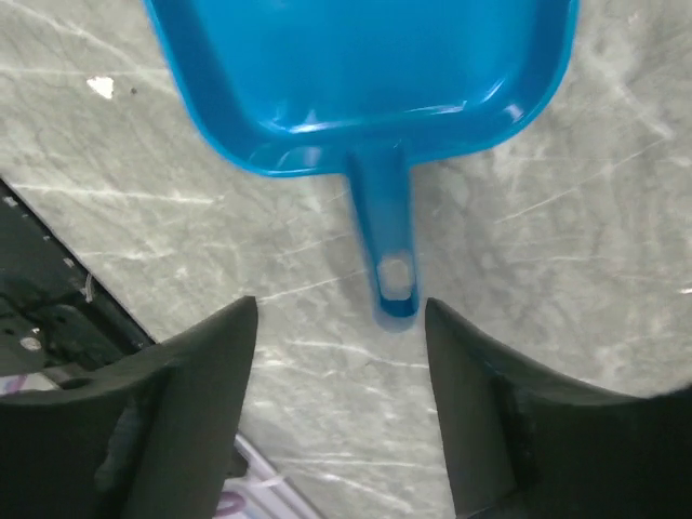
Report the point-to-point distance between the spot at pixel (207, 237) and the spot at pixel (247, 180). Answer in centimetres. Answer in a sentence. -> It's about 3.9cm.
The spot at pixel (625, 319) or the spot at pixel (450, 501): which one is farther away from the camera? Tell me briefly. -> Looks like the spot at pixel (450, 501).
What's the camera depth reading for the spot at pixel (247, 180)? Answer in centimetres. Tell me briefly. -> Around 17.7cm.
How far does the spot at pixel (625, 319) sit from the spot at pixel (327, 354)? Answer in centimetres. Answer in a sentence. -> It's about 15.6cm.
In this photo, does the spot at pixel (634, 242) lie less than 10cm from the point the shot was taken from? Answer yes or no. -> no
